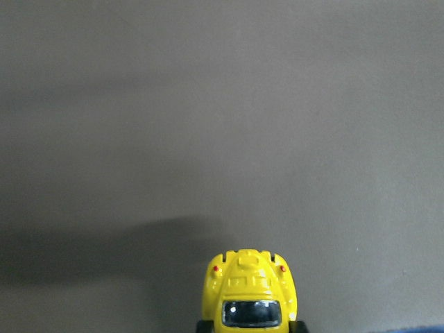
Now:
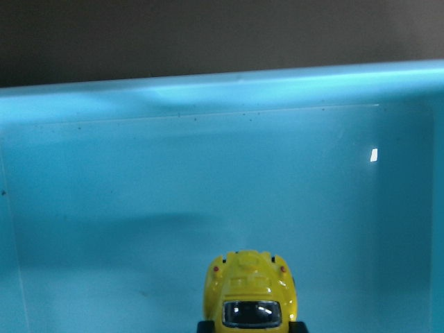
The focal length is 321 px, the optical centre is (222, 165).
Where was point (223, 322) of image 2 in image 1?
moved
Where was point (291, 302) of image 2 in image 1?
moved
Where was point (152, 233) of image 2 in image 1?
out of view
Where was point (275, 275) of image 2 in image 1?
moved
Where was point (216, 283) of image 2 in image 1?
moved
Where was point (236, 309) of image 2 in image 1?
moved
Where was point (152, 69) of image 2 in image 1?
out of view
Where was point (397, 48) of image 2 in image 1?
out of view
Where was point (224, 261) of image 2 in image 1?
moved
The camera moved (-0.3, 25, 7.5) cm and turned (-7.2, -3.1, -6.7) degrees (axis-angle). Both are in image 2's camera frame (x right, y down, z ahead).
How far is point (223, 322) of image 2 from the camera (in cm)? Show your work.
Same point in image 1: it moved, so can't triangulate
Depth by eye ≈ 12.5 cm
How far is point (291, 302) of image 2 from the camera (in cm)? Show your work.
Same point in image 1: it moved, so can't triangulate
Depth by eye ≈ 13.5 cm
